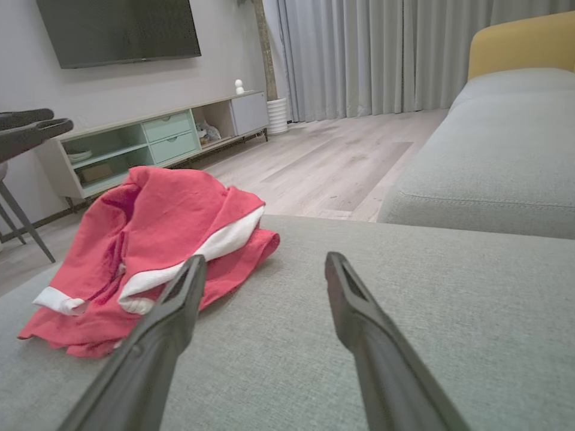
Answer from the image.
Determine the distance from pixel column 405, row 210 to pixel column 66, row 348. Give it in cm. 54.0 cm.
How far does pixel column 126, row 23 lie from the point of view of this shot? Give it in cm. 205.0 cm.
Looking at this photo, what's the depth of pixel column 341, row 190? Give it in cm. 153.9 cm.
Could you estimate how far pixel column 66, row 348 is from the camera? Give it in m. 0.238 m.
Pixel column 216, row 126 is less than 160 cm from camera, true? Nope.
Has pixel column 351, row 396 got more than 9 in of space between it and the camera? Nope.
